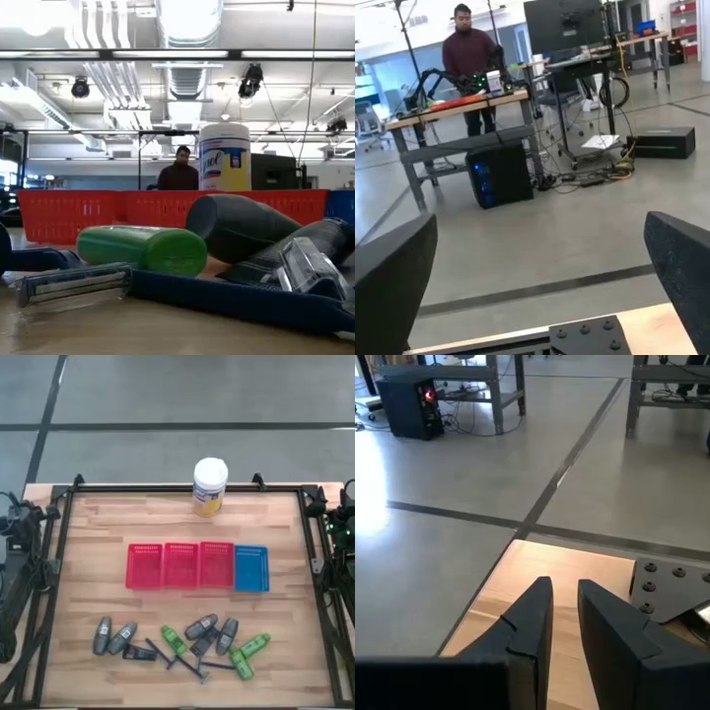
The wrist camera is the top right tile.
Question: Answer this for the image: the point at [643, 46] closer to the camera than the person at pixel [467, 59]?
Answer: No

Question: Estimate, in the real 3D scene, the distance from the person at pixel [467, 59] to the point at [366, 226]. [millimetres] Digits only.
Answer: 1817

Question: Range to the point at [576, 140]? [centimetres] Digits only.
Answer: 362.9

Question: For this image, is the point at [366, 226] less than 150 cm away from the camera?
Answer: No

